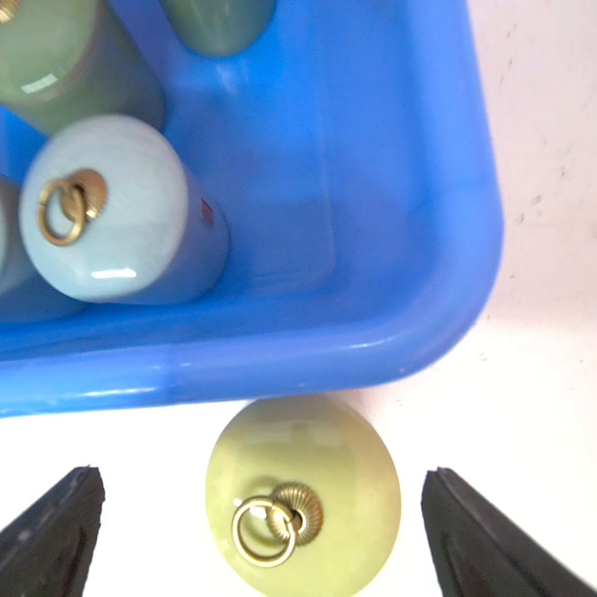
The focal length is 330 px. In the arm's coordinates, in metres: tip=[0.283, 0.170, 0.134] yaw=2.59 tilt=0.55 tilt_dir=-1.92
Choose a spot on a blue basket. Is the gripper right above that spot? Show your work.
Blue basket: pixel (329, 131)
Going straight down, the gripper lands at: (282, 444)
Gap right in the picture ≈ 0.022 m
Gap up in the picture ≈ 0.164 m
Picture right, in the arm's axes = (cos(yaw), sin(yaw)) = (cos(2.59), sin(2.59)) = (-0.852, 0.524)
Picture up, in the arm's axes = (-sin(yaw), cos(yaw)) = (-0.524, -0.852)
Move = gap right × picture right + gap up × picture up = 0.022 × (-0.852, 0.524) + 0.164 × (-0.524, -0.852) = (-0.105, -0.128) m
Target = tip + move = (0.283, 0.170) + (-0.105, -0.128) = (0.178, 0.042) m
Distance to move = √((-0.105)² + (-0.128)²) = 0.166 m
Lined up (within 0.02 m)? 0.166 ≥ 0.02, so no
